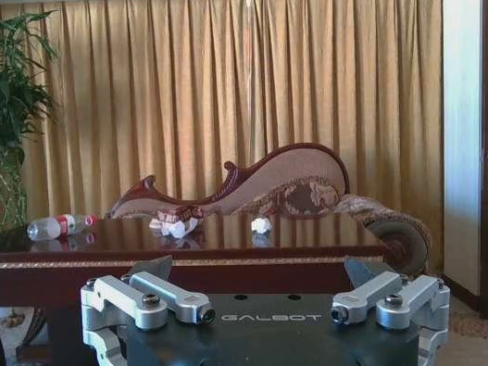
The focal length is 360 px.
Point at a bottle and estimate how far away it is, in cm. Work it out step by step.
Location: (46, 228)
Opposite edges: (27, 232), (94, 220)
Span in the image = √((94 − 27)² + (232 − 220)²) = 68 px
Physical span ≈ 20.7 cm
Distance from the camera = focal length × physical span ÷ span in the image = 360 × 20.7 ÷ 68 = 109.6 cm
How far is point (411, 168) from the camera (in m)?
3.00
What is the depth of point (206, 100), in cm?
301.3
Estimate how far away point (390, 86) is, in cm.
296.2
